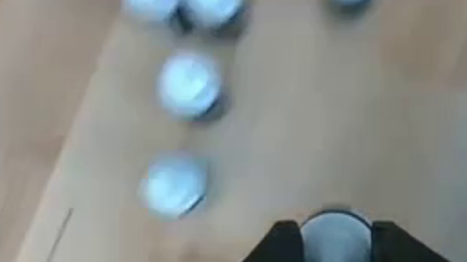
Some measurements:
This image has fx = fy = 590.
Quick check: the small bottle near (174,185) wider than 4 cm?
no
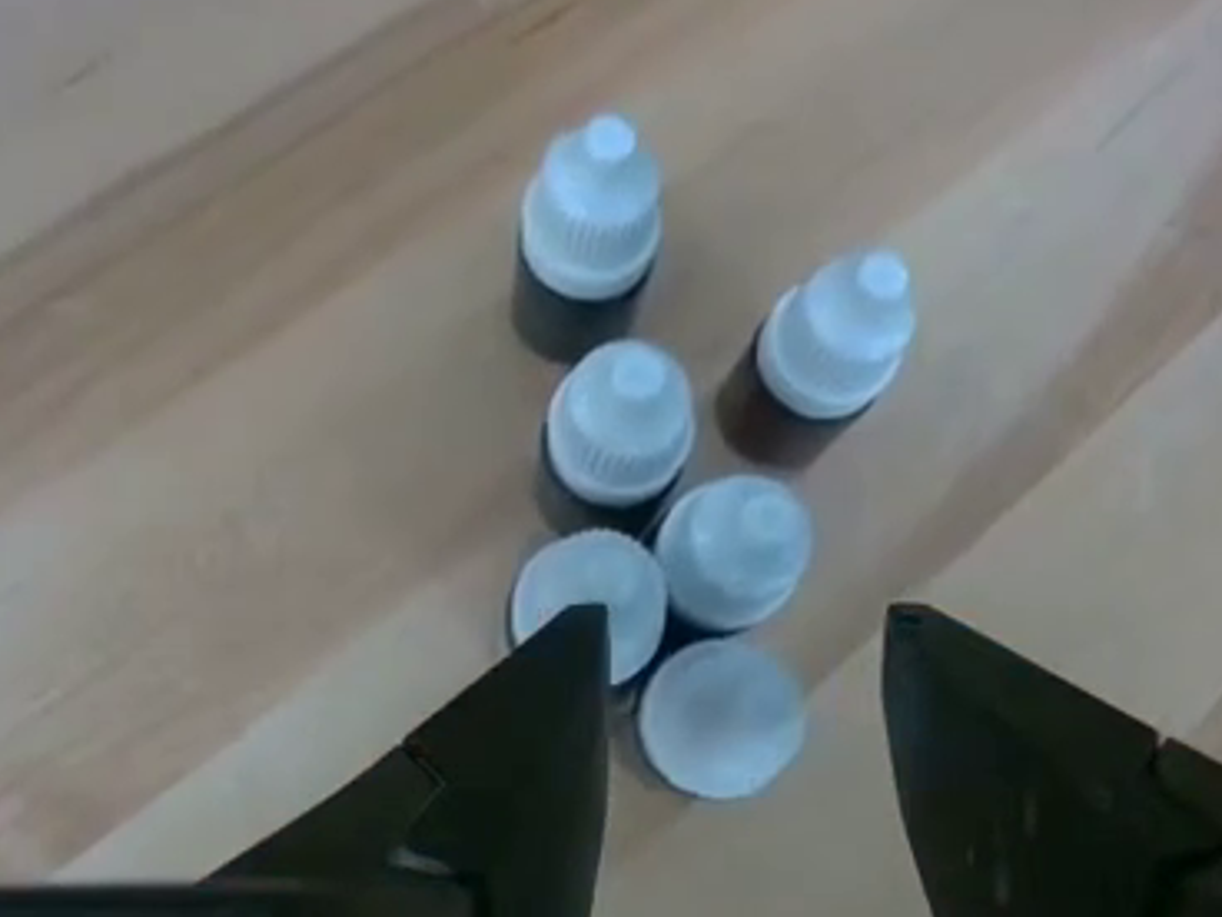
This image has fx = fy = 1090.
Quick check: the cap near (718,722) wider than 4 cm?
no
